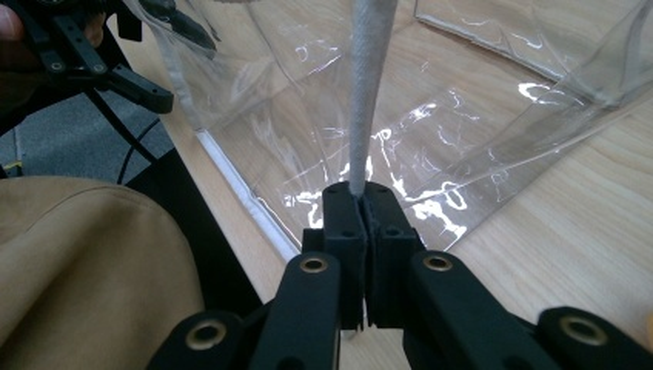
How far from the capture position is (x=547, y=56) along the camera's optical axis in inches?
10.89

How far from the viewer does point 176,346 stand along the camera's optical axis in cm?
5.3

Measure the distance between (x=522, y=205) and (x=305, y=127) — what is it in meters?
0.160

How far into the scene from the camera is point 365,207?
95 mm

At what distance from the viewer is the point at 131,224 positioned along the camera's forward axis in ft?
0.752

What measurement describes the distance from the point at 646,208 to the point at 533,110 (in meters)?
0.093

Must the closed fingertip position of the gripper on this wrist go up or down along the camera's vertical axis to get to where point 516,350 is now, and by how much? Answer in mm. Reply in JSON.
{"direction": "down", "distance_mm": 17}

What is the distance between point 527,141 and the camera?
230mm

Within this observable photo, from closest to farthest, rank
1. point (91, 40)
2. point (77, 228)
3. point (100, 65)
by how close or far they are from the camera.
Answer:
point (77, 228) → point (100, 65) → point (91, 40)

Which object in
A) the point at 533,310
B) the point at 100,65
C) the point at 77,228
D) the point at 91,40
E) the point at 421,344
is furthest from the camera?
the point at 91,40

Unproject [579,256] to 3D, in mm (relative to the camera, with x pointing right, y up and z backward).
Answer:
(139, -39, -181)

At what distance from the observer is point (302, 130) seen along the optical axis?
0.864 feet

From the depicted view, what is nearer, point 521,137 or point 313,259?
point 313,259

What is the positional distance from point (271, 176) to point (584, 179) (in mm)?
204

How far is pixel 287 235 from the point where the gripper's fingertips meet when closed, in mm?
109

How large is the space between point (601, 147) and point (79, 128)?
172.8 cm

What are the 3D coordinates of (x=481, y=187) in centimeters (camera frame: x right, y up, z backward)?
(10.0, -0.2, -21.4)

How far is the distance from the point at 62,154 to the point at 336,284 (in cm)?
165.3

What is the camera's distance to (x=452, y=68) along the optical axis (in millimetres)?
284

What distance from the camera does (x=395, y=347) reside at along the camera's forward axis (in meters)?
0.169

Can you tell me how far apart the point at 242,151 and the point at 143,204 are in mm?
81

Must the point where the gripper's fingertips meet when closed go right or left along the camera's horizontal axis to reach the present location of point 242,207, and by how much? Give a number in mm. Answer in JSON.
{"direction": "left", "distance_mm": 66}

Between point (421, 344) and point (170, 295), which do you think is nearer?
point (421, 344)

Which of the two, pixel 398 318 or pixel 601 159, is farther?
pixel 601 159

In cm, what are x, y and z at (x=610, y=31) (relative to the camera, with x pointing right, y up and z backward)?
(24.2, 13.0, -28.3)

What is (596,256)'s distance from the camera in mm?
180

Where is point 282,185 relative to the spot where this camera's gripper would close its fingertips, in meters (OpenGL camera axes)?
(-0.039, 0.006, -0.125)
